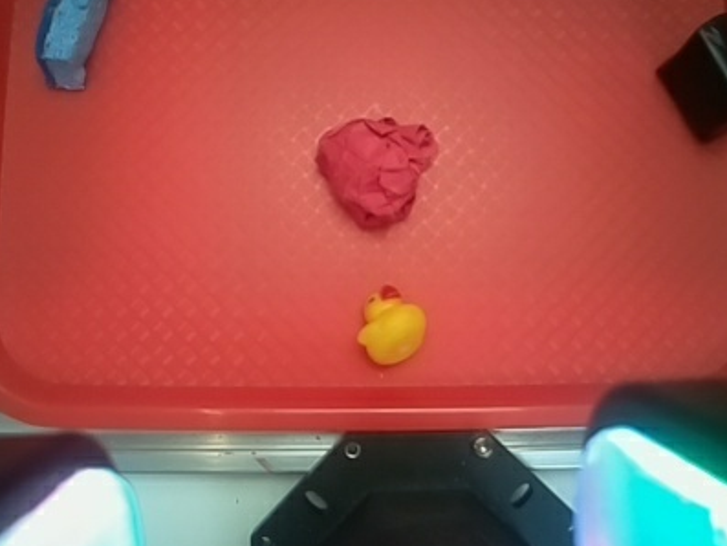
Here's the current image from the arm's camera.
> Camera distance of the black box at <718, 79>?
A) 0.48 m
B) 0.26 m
B) 0.26 m
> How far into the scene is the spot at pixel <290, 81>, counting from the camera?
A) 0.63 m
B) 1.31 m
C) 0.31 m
C) 0.31 m
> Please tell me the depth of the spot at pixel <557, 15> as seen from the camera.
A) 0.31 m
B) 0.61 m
A) 0.31 m
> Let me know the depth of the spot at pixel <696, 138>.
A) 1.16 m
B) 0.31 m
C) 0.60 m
B) 0.31 m
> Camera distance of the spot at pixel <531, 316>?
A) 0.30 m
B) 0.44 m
A) 0.30 m
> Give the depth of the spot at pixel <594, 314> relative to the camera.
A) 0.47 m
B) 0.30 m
B) 0.30 m
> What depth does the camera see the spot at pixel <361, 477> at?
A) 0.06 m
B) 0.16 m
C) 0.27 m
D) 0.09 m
C) 0.27 m
